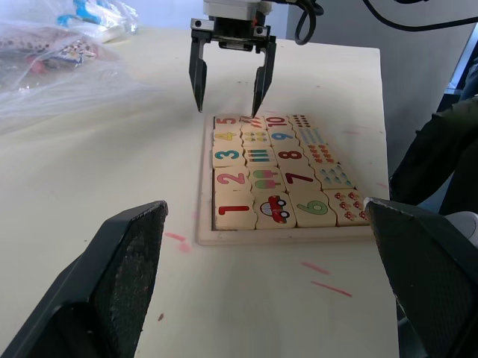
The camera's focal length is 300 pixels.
How wide is the tile at (272, 208), so I know how far to open the claw in mm? Digits only.
26
depth from camera for the tile at (272, 208)
[mm] Digits only.
211
How far back from the lens is the puzzle board in mm? Digits only.
232
